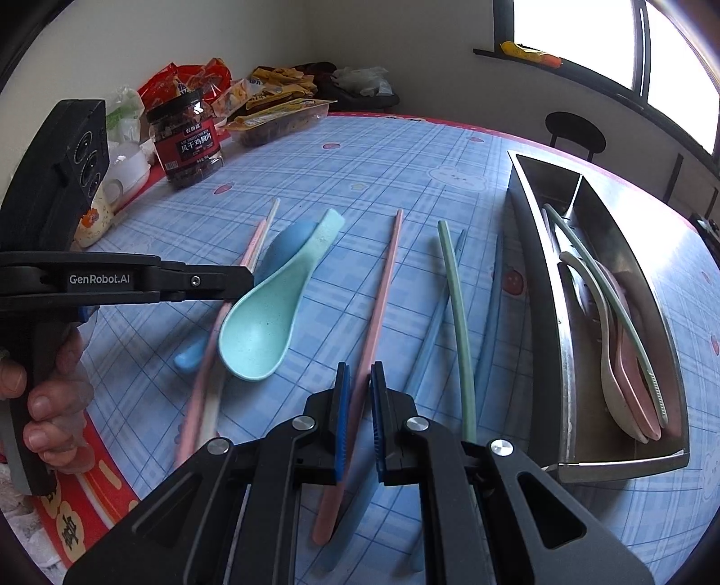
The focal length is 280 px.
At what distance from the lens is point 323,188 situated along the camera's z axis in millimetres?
261

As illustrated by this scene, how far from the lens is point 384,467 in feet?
0.216

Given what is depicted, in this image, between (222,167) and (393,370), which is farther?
(222,167)

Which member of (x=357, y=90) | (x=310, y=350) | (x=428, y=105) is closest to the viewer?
(x=310, y=350)

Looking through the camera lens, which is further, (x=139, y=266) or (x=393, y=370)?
(x=393, y=370)

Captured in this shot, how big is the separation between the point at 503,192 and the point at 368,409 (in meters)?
0.249

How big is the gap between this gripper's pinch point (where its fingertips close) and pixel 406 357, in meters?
0.026

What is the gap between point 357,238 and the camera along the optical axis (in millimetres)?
203

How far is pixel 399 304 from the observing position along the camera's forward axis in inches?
6.31

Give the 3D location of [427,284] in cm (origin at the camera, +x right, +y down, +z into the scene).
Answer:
(4.3, -0.9, 16.8)

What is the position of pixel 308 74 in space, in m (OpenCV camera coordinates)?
(-0.196, -0.887, 0.809)

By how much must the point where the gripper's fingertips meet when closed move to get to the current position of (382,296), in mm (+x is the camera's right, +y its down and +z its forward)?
(13, -38, 33)

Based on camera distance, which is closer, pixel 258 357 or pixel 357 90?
pixel 258 357

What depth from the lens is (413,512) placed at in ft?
0.290

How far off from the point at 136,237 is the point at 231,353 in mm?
277

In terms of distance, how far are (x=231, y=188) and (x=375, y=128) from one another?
10.16 inches

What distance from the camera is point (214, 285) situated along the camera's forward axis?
0.426 ft

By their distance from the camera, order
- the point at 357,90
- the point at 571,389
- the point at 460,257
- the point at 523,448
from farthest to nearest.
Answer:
1. the point at 357,90
2. the point at 460,257
3. the point at 523,448
4. the point at 571,389

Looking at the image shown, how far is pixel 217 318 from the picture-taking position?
148mm

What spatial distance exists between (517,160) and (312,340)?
9.44 inches

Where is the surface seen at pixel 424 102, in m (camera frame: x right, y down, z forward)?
(0.286, -0.849, 0.952)

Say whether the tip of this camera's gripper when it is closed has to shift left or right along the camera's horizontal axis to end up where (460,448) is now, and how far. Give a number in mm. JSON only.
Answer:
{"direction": "right", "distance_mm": 28}

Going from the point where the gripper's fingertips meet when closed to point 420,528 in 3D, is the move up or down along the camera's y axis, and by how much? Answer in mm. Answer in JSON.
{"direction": "down", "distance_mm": 59}

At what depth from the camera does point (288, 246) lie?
173 mm

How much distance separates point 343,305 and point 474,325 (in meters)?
0.077

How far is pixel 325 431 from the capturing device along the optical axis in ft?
0.257
